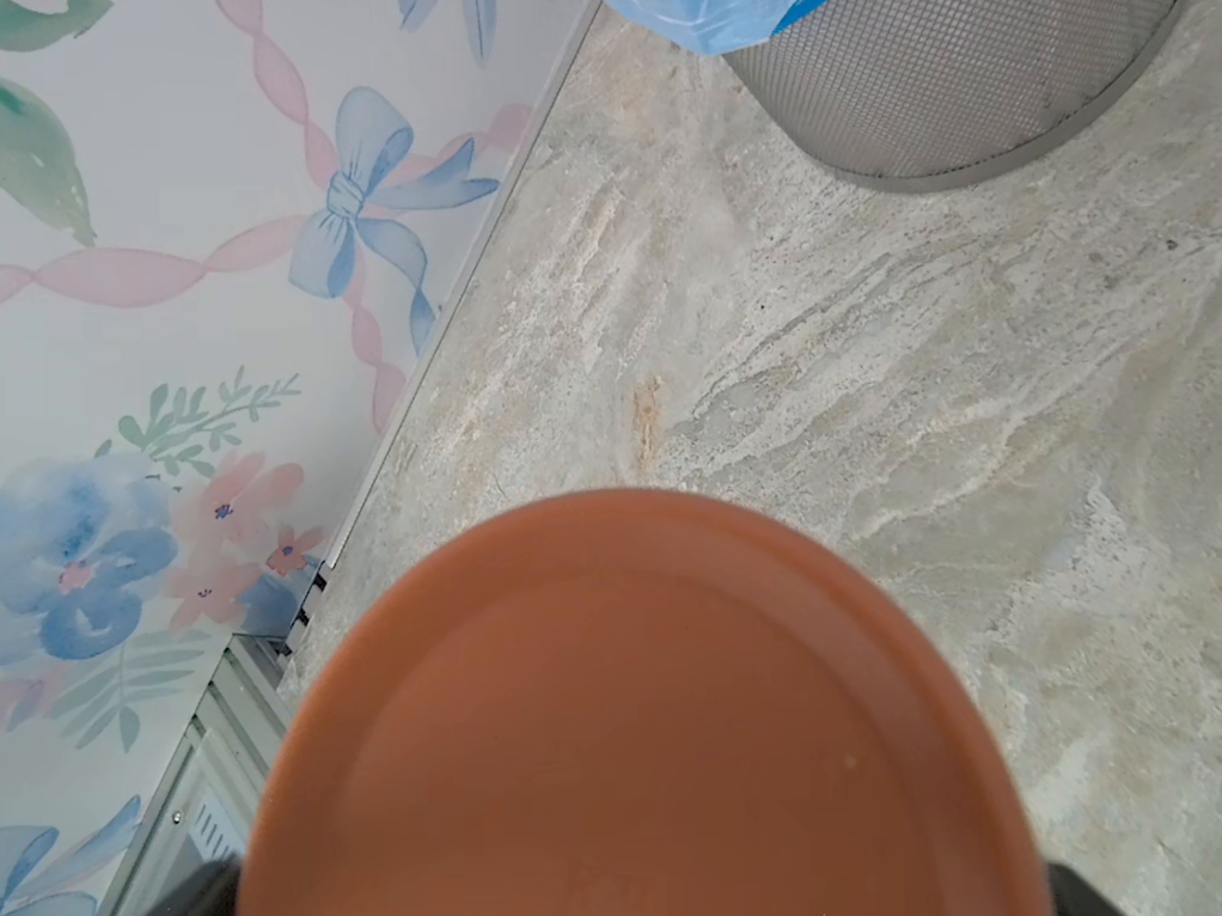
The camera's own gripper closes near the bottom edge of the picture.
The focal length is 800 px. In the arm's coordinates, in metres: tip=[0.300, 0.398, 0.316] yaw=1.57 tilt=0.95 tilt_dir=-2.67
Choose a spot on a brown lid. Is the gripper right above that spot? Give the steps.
Brown lid: at (642, 890)
Spot straight below the gripper: (1033, 800)
Gap right in the image ≈ 0.012 m, after correcting for the viewing angle (in raw pixels, the point is left of the landing spot)
Gap up in the image ≈ 0.005 m, after correcting for the viewing angle (in raw pixels, the point is below the landing spot)
Image right, in the arm's axes = (cos(yaw), sin(yaw)) = (cos(1.57), sin(1.57)) = (0.001, 1.000)
Image up, in the arm's axes = (-sin(yaw), cos(yaw)) = (-1.000, 0.001)
Move = gap right · image right + gap up · image up = 0.012 · (0.001, 1.000) + 0.005 · (-1.000, 0.001) = (-0.005, 0.012) m
New position = tip + move = (0.300, 0.398) + (-0.005, 0.012) = (0.295, 0.410) m
Length of the move = √((-0.005)² + 0.012²) = 0.013 m
Lined up (within 0.02 m)? 0.013 < 0.02, so yes
